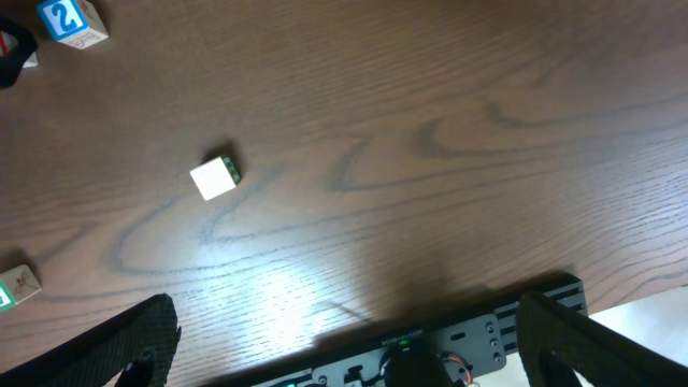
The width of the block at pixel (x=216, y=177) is 3.5 cm.
